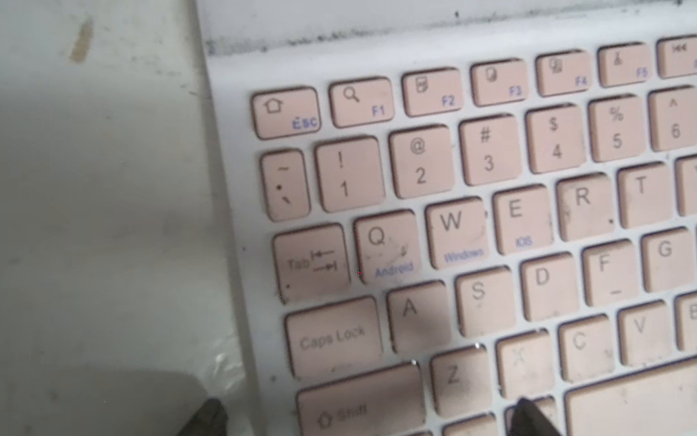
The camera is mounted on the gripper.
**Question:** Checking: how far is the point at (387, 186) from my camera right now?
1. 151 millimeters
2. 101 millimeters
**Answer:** 2

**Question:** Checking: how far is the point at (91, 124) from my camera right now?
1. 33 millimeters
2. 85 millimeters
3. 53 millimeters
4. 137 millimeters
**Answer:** 2

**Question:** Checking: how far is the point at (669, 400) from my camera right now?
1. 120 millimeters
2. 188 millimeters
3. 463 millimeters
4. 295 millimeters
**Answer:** 1

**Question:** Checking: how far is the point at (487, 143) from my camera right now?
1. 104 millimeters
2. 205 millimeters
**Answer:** 1

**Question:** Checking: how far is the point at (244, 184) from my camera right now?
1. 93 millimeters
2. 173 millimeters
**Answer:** 1

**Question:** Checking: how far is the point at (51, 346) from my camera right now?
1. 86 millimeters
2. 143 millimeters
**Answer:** 1

